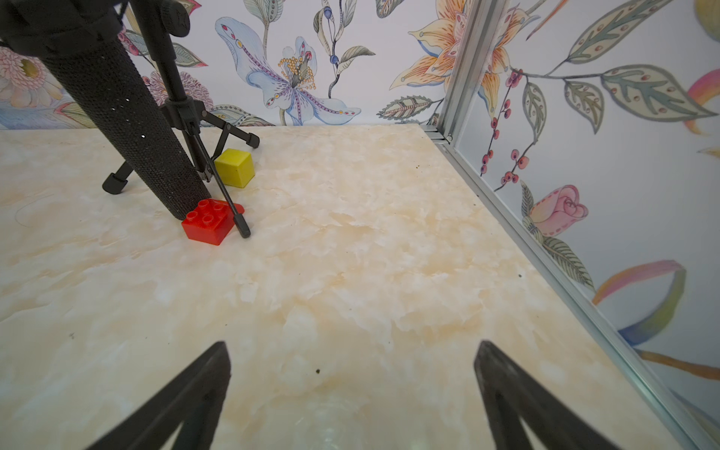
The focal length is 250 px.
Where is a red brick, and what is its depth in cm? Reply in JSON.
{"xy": [210, 222], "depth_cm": 22.4}
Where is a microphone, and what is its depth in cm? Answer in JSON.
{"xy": [128, 128], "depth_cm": 17.0}
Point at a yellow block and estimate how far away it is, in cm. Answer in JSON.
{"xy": [234, 167], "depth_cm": 28.0}
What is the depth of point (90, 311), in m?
0.18
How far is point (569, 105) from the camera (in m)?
0.29
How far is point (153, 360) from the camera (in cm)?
16.4
